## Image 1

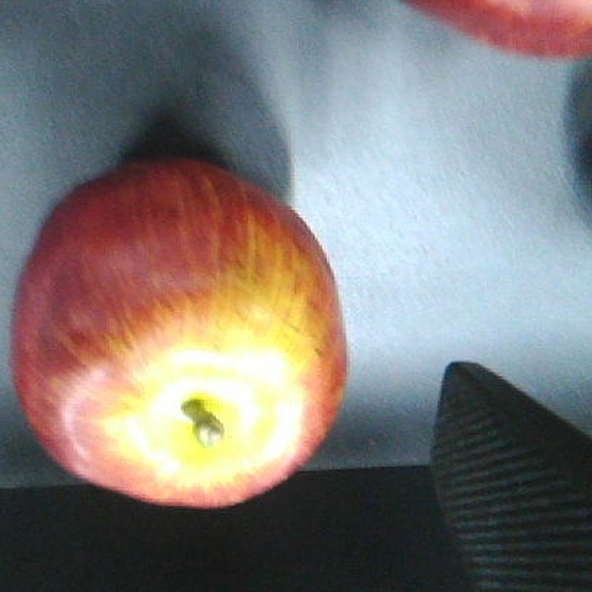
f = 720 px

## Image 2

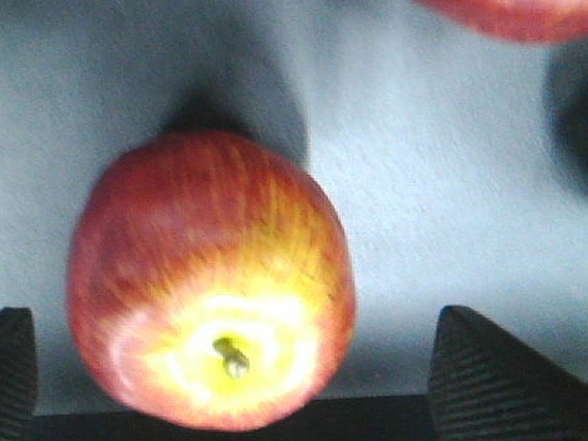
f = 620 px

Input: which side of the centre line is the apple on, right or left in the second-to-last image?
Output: left
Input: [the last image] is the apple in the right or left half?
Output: left
